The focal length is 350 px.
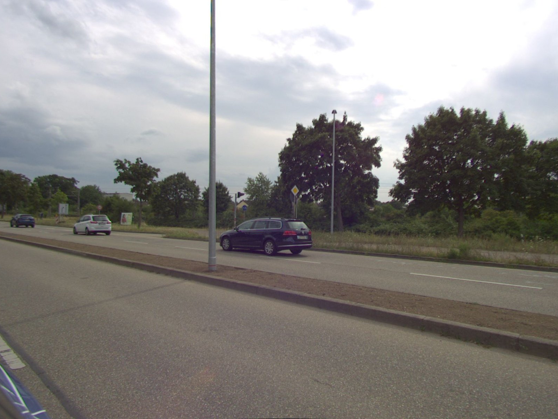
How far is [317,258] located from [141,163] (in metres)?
33.4

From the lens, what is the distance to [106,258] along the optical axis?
35.1 ft

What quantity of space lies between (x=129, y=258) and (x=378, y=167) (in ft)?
89.7

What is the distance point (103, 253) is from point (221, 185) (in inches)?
2578

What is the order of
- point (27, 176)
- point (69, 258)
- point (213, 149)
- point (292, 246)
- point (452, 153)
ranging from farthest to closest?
point (27, 176) → point (452, 153) → point (292, 246) → point (69, 258) → point (213, 149)

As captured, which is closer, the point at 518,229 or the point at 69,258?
the point at 69,258

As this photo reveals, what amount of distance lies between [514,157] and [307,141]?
57.9 feet

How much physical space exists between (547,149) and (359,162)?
18139 mm

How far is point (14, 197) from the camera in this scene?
70.4m

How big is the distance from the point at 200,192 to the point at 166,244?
62324 millimetres

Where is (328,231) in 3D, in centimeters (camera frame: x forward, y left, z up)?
(1342, -192, -84)

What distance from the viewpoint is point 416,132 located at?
108 ft

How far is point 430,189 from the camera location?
3181 centimetres

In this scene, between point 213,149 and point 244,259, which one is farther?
point 244,259

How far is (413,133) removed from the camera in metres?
33.1

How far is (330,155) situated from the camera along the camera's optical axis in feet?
110

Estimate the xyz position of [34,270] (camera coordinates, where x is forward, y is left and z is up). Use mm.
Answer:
(8508, 5874, -1434)

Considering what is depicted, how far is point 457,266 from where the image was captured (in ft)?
35.5

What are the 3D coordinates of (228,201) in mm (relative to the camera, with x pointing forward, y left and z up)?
(76446, 11086, 1750)

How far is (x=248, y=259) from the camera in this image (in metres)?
11.3

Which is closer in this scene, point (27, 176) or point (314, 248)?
point (314, 248)

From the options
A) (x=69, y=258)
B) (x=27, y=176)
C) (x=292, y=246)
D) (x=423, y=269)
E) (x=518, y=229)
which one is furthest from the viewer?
(x=27, y=176)

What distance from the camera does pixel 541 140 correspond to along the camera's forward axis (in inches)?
1352
